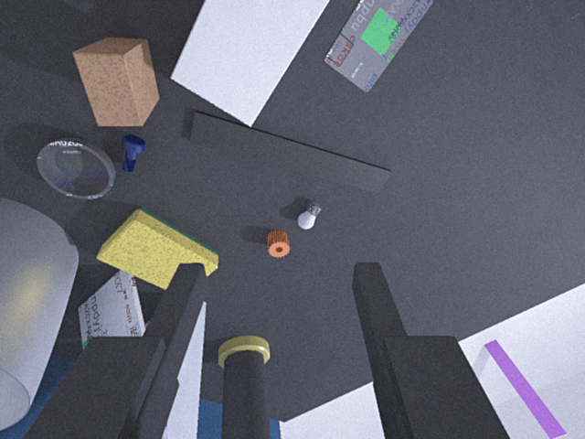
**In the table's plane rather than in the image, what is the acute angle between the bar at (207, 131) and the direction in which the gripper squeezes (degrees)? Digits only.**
22

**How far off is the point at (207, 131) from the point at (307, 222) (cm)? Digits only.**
15

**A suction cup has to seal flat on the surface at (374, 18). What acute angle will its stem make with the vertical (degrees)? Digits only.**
0

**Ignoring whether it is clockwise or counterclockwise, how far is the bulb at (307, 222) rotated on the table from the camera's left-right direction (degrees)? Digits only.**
56

